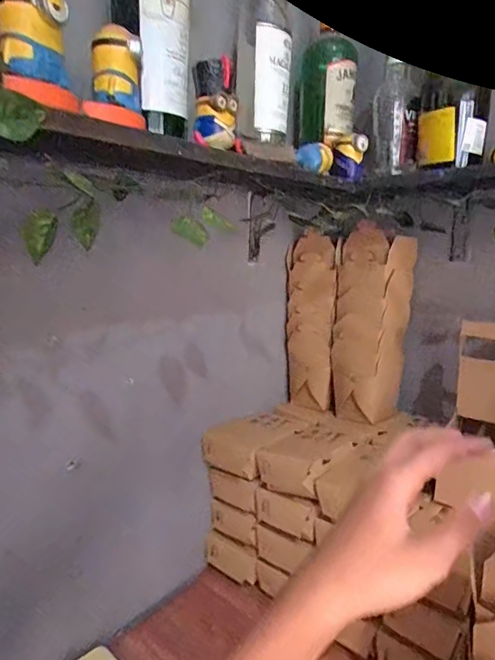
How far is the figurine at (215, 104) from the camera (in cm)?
47.2
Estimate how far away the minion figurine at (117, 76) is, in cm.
37.1
